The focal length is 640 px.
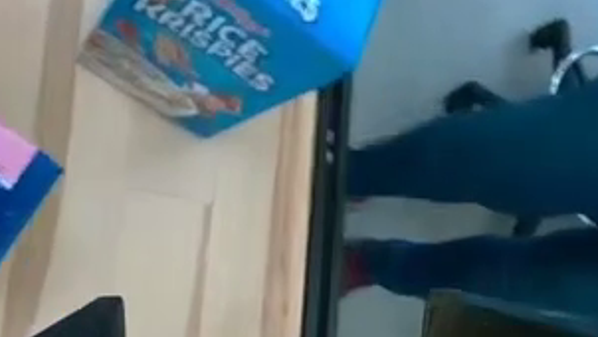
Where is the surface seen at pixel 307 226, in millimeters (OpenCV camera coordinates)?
(4, 32, 349)

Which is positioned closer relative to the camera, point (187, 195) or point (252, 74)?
point (252, 74)

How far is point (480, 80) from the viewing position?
1.551m

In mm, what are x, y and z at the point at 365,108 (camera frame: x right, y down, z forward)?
(128, -120, 1330)

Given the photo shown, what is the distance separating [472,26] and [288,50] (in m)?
1.440

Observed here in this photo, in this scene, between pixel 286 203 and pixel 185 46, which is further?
pixel 286 203

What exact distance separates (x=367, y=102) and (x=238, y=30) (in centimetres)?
113.9

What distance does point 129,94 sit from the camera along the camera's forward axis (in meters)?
0.295

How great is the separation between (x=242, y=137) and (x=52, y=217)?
109 millimetres

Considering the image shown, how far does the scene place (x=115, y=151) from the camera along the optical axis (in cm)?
29.4

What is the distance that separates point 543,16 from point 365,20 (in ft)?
5.504

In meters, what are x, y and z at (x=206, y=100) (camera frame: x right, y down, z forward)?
(-0.039, -0.028, 0.268)

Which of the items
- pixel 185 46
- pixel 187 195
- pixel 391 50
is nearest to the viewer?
pixel 185 46

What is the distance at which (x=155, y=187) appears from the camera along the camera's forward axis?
0.303 m

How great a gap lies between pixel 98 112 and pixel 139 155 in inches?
1.11

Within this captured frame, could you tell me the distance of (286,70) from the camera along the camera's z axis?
0.220 metres

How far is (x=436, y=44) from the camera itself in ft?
4.865

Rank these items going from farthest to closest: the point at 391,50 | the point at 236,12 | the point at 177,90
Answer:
the point at 391,50
the point at 177,90
the point at 236,12

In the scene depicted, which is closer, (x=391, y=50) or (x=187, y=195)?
(x=187, y=195)

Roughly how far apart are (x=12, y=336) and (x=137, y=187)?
3.45 inches

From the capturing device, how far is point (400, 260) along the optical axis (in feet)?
3.556

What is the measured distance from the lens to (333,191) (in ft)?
1.169

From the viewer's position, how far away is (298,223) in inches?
13.69
